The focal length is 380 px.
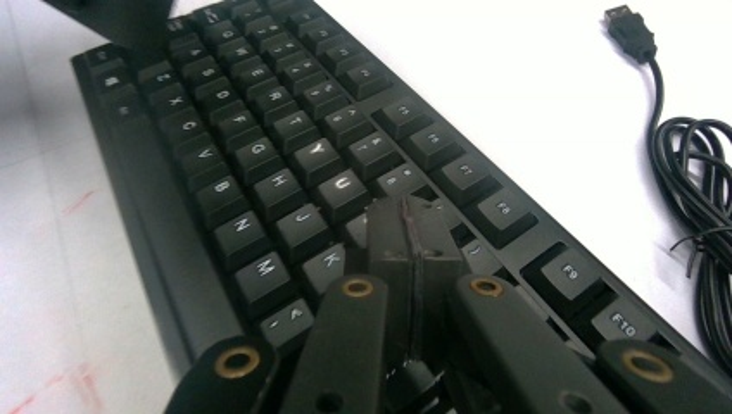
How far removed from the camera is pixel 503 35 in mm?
217

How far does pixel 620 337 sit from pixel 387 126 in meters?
0.105

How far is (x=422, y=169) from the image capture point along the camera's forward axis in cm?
14.2

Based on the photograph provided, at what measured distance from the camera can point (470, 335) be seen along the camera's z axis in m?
0.062

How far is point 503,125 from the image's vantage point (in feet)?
0.586

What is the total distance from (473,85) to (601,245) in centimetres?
9.9

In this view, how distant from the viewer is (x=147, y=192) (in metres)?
0.140

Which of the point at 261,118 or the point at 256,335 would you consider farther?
the point at 261,118

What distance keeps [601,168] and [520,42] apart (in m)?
0.092

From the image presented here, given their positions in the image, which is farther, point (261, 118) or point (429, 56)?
point (429, 56)

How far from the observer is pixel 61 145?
0.176 metres

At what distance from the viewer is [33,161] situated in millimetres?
171

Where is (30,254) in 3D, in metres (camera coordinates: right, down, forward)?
(-0.131, 0.019, 0.145)

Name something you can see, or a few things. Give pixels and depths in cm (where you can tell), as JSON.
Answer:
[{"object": "keyboard", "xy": [285, 163], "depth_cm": 14.8}, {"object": "cable", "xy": [689, 173]}]

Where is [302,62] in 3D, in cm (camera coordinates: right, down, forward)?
(-2.9, -6.6, 17.2)

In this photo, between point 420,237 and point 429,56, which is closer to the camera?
point 420,237

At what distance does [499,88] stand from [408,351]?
157mm

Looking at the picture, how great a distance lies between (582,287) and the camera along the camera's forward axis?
111 millimetres
